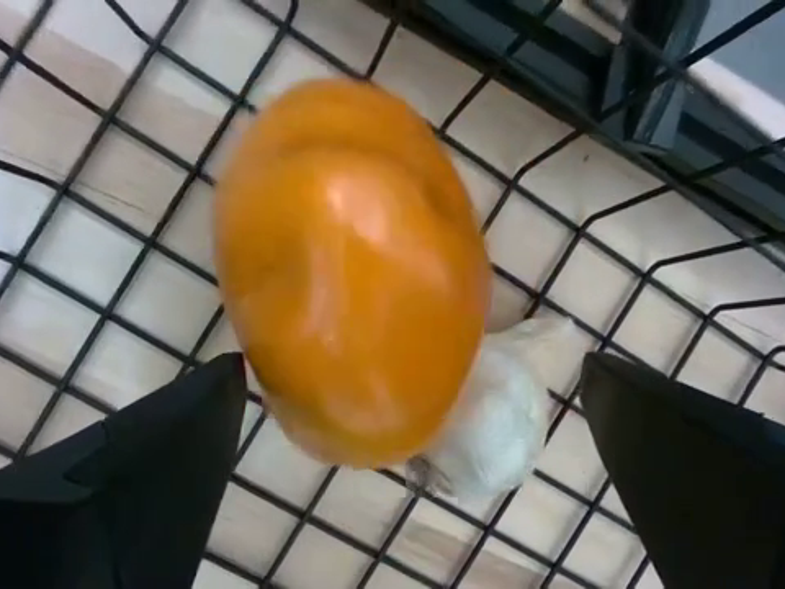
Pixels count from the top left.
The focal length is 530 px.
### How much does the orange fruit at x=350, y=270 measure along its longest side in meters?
About 0.082m.

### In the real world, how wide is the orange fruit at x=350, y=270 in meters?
About 0.056m.

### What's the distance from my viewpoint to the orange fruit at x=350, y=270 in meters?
About 0.095m.

